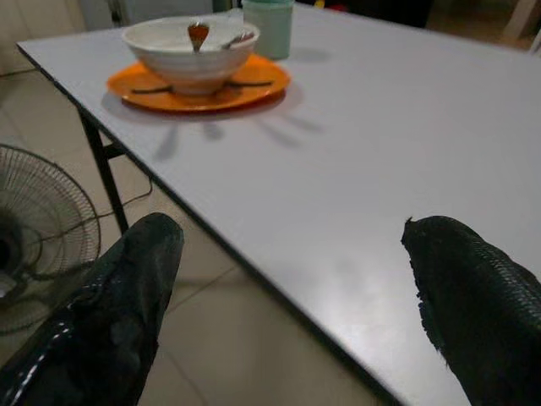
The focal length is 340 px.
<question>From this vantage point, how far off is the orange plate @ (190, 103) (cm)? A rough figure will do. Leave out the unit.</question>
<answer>38</answer>
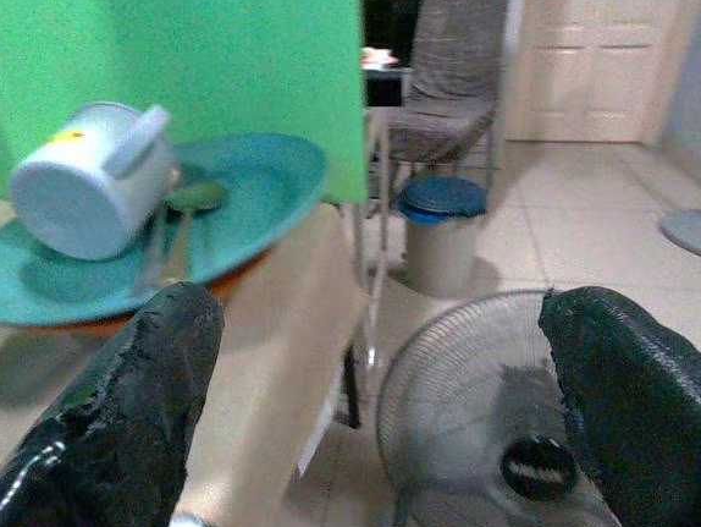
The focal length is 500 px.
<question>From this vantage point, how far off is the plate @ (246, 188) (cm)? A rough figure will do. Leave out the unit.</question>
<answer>35</answer>
